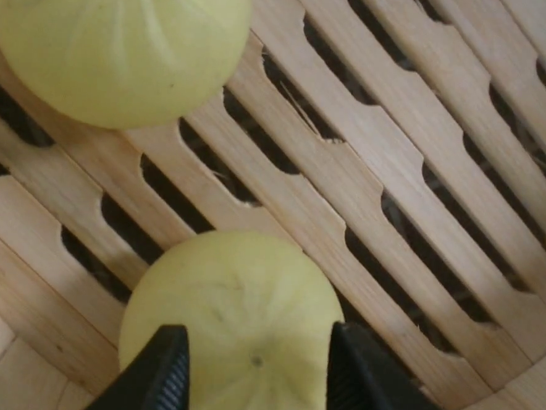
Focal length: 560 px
i need the depth for the spot at pixel (x=55, y=255) Answer: 14.2cm
i need the depth for the spot at pixel (x=6, y=278) Answer: 14.0cm
i need the depth for the spot at pixel (x=454, y=117) Answer: 15.6cm
